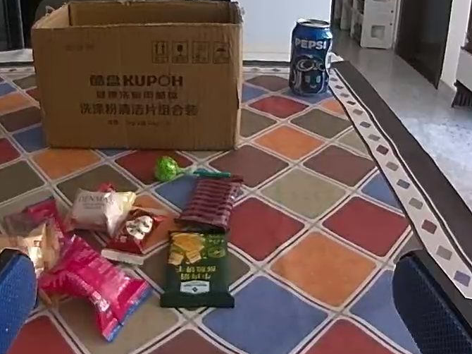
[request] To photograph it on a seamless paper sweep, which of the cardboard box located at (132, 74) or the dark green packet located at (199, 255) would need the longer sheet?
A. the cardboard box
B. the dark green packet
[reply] A. the cardboard box
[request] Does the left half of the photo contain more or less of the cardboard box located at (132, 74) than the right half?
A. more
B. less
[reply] A. more
